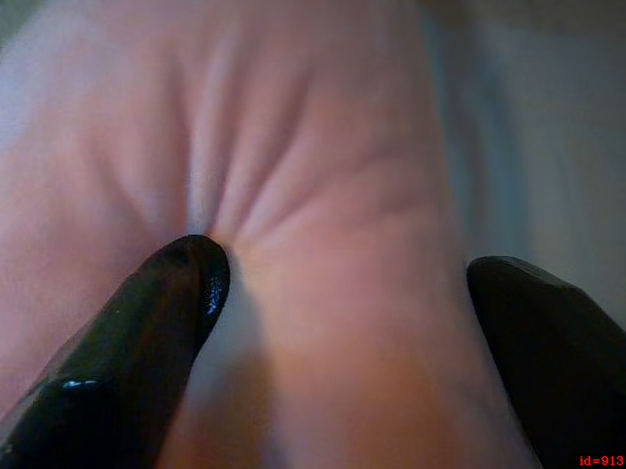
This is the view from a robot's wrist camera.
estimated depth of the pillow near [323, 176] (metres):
0.092
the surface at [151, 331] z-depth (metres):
0.066
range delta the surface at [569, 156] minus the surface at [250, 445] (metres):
0.057
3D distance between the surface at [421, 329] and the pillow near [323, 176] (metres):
0.040
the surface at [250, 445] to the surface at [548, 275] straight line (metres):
0.071
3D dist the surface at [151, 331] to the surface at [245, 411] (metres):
0.030
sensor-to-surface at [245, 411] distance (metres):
0.083
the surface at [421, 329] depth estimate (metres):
0.078
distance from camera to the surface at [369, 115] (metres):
0.092
